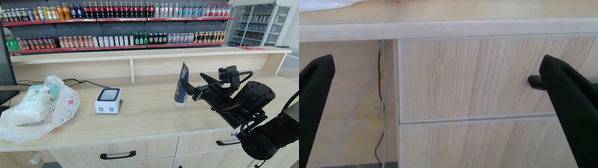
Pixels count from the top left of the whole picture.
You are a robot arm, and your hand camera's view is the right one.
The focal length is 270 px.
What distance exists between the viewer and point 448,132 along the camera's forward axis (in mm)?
417

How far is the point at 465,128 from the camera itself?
0.418 meters

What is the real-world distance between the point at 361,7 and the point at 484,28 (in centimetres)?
14.3

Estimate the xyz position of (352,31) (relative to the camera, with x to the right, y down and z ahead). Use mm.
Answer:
(-104, -56, 273)

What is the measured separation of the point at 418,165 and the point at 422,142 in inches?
2.18

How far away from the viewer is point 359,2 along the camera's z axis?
0.972 ft

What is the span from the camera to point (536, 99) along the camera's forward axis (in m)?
0.398

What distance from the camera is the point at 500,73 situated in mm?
352

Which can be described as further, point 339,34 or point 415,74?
point 415,74

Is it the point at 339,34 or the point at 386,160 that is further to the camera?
the point at 386,160

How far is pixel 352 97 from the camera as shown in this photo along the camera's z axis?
34.52 inches

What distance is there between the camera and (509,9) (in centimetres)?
31.2

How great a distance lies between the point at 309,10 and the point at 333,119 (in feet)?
2.426

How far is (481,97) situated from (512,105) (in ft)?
0.179

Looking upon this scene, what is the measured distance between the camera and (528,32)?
0.314m

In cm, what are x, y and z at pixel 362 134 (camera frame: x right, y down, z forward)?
(-33.6, 19.7, 99.9)

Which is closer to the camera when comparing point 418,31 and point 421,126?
point 418,31

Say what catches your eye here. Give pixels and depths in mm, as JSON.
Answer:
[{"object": "drawer fronts", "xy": [501, 85], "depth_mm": 367}]
